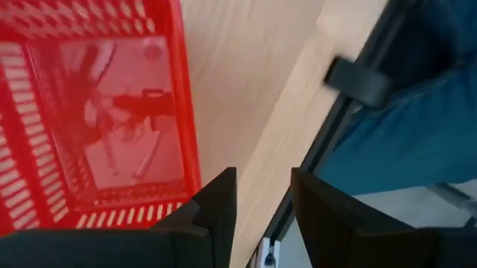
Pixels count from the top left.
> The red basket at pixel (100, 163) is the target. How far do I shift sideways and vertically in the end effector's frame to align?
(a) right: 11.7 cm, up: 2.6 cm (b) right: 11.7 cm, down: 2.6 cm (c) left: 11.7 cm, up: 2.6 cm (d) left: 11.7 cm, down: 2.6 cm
d
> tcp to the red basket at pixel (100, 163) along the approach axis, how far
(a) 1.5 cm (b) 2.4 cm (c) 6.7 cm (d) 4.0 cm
c
